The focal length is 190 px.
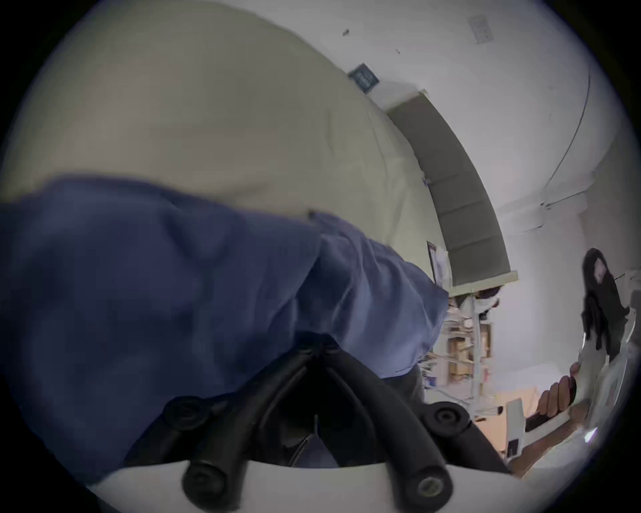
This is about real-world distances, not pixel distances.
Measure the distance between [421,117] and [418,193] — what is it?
25.31 inches

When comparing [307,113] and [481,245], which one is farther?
[481,245]

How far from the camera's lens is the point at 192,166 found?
0.103 metres

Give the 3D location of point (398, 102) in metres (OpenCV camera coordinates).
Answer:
(0.497, -0.990, 0.875)

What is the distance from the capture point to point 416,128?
2.625 ft

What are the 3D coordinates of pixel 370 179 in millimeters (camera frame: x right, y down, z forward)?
(88, -139, 310)

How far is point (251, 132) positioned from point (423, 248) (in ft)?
1.609

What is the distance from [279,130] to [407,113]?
3.710 ft

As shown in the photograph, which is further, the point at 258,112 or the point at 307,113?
the point at 307,113

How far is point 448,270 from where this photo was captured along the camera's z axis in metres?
0.649

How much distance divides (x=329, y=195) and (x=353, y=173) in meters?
0.085

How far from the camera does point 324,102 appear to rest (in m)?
0.274

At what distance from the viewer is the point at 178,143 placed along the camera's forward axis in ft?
0.309

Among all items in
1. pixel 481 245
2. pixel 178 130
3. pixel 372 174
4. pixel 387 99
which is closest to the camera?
pixel 178 130

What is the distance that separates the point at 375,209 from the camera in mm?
296

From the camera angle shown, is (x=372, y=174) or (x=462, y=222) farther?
(x=462, y=222)

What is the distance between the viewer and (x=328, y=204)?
0.679 ft

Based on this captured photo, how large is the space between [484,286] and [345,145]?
2.515 feet

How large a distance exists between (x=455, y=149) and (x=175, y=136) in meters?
1.048

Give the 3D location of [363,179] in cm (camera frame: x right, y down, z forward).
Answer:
(7.0, -12.8, 29.0)

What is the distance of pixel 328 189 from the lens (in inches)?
8.36

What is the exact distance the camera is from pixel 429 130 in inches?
29.68

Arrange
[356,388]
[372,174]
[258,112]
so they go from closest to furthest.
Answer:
[356,388], [258,112], [372,174]
